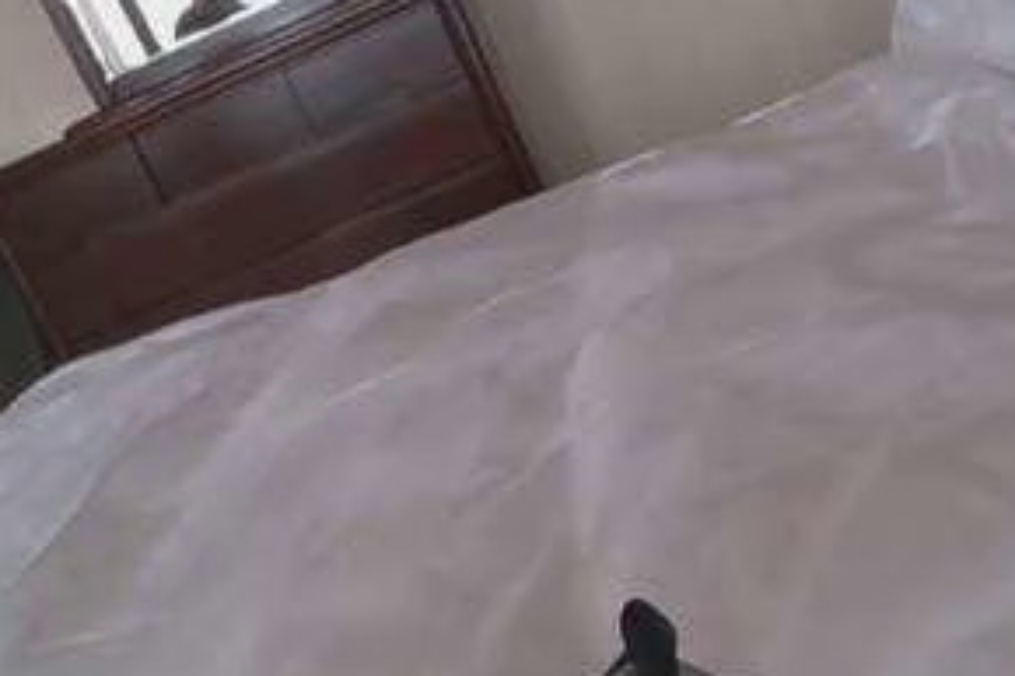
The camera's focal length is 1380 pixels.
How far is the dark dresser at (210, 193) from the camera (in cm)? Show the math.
Real size ~ 112.1 cm
Opposite edges: (16, 277), (489, 74)
Apparent size = sqrt((489 - 16)**2 + (277 - 74)**2) = 515 px
Depth = focal length * real size / apparent size = 1380 * 112.1 / 515 = 300.4 cm
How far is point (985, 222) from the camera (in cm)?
79.4
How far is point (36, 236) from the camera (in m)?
2.956
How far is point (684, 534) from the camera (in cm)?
58.3
